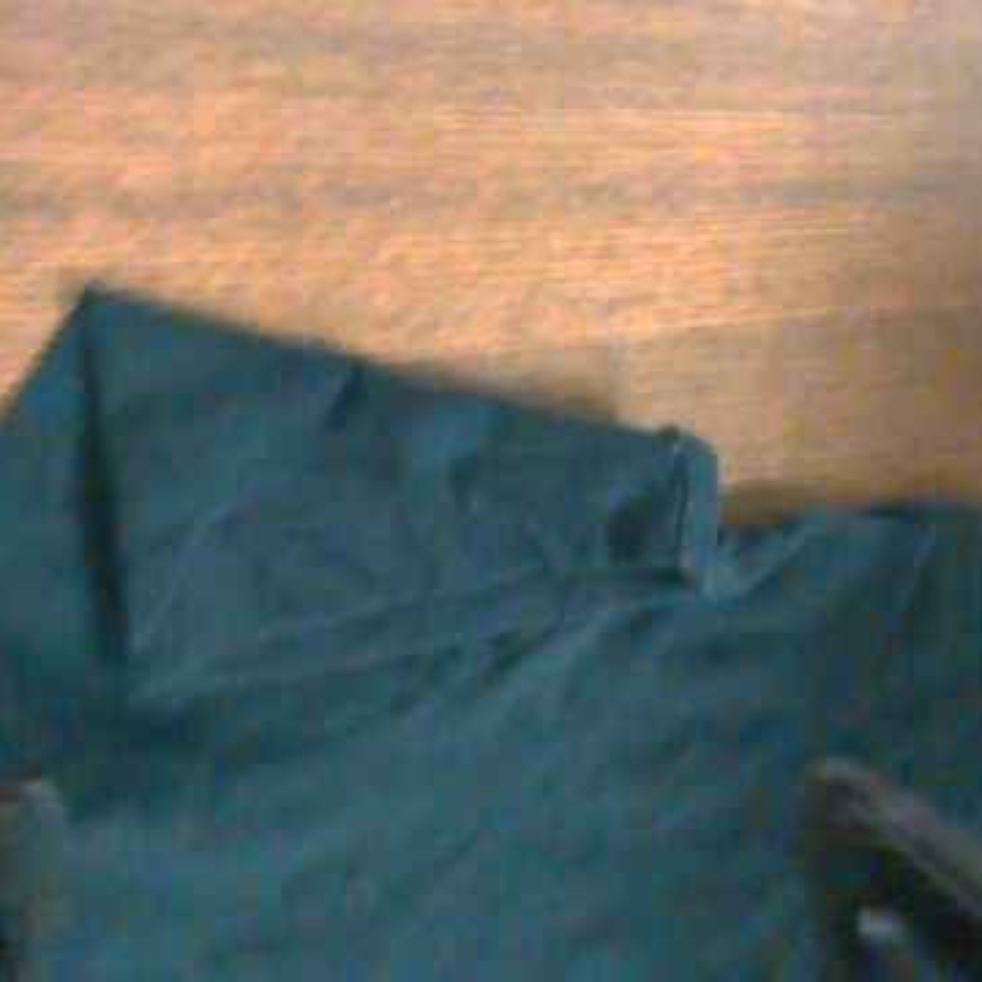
From the fingertips, the distance to the navy cloth at <424, 696> comes to 10.6 cm.
